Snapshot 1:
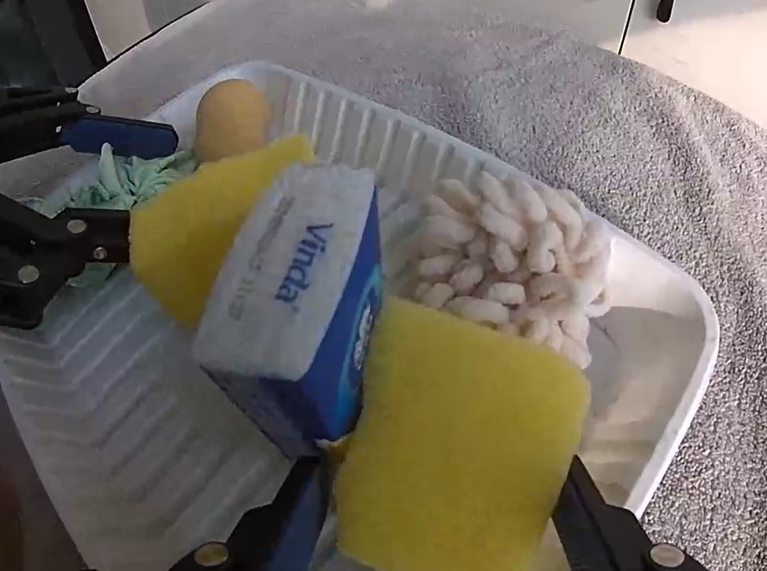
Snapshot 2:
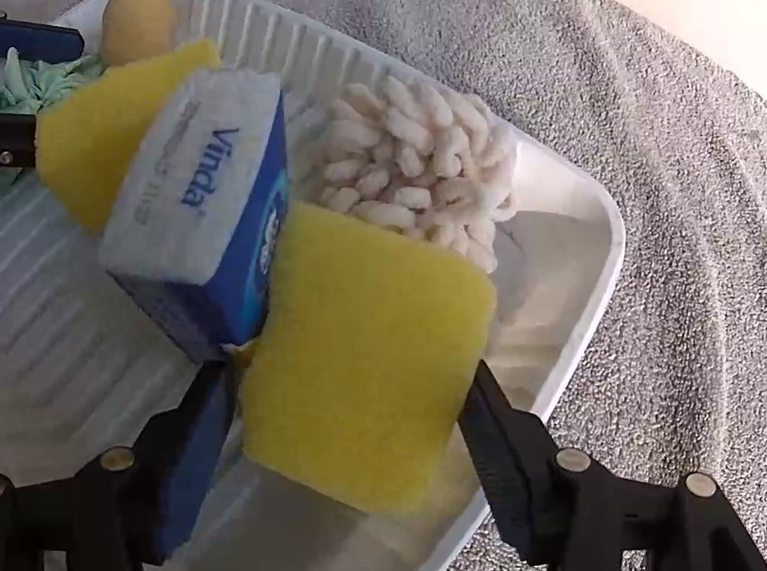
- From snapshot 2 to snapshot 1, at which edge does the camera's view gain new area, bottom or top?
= top
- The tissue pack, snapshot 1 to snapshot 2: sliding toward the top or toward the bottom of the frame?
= toward the top
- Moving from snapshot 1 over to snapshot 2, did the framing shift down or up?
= down
